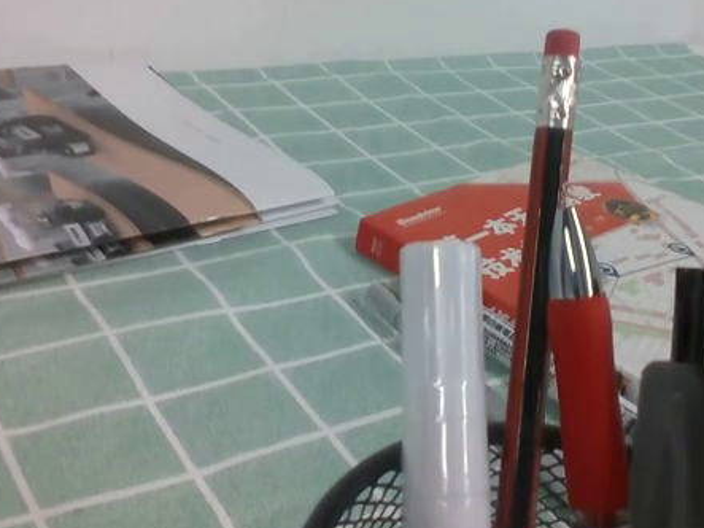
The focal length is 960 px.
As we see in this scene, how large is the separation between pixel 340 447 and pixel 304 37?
0.386 meters

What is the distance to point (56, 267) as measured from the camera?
14.45 inches

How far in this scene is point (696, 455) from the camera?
0.087 meters

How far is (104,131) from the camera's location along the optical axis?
0.480 m

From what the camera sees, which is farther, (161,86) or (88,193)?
(161,86)

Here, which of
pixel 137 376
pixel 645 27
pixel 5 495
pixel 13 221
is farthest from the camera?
pixel 645 27

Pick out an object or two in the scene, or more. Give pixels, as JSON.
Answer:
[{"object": "red pencil", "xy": [539, 299]}, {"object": "white marker", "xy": [444, 430]}, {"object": "red pen", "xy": [591, 396]}]

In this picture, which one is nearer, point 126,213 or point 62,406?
point 62,406

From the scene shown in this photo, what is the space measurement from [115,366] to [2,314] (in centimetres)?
5.0

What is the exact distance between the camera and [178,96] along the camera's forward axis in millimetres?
549

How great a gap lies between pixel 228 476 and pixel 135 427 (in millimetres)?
33

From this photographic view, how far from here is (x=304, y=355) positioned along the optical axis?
0.342 m

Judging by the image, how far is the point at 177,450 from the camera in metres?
0.287

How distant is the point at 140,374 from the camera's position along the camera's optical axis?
12.49 inches

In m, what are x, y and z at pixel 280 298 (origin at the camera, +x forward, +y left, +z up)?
(0.374, 0.028, -0.013)

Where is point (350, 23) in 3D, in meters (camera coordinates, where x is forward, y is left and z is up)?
(0.641, 0.001, 0.161)

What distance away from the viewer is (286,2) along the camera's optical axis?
24.00 inches

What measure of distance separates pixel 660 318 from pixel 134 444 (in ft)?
0.682
